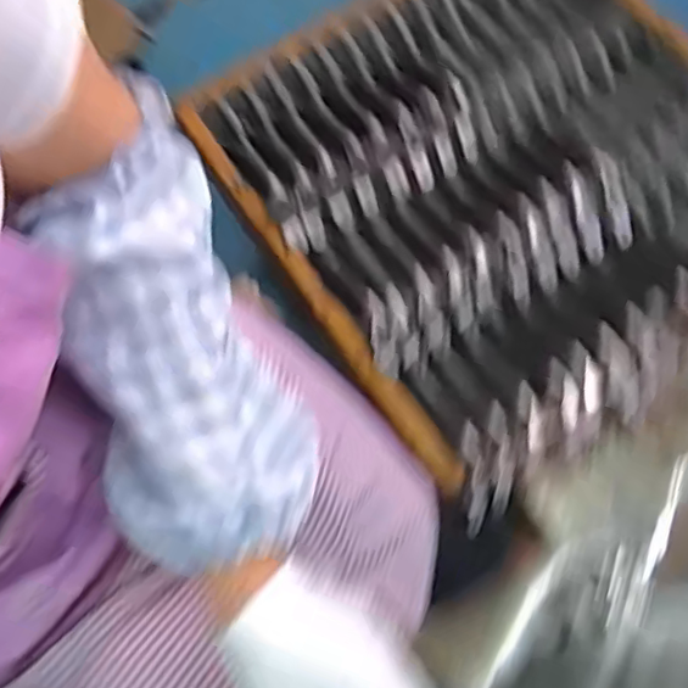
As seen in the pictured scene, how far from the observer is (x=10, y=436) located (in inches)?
11.57

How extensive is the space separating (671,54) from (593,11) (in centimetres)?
11.4

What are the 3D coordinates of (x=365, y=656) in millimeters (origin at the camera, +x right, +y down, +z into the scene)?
(11, 154, 355)

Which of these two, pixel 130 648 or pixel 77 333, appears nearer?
pixel 77 333

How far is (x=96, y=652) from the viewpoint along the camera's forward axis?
0.45m

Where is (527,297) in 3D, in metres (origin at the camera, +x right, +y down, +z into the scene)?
(0.191, -0.048, 0.755)

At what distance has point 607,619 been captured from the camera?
0.36 metres

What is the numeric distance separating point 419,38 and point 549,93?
0.579 ft

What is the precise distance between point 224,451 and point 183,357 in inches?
2.04

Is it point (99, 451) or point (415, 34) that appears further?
point (415, 34)

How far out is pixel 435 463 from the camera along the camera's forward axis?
675mm

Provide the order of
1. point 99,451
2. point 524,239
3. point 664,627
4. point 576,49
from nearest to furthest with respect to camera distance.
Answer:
point 664,627 < point 99,451 < point 524,239 < point 576,49

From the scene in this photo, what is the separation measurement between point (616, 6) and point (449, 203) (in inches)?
13.38

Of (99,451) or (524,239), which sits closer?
(99,451)

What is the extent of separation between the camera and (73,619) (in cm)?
43.7

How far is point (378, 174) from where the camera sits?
813 millimetres

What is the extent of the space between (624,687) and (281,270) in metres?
0.54

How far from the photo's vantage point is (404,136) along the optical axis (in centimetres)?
81.7

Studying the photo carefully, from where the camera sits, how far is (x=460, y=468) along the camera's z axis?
0.67 metres

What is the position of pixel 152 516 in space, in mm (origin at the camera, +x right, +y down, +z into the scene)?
(-91, 83, 348)

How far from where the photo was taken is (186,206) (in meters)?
0.39

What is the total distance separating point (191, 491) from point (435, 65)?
727mm

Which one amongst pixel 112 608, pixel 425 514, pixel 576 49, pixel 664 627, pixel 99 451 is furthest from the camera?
pixel 576 49
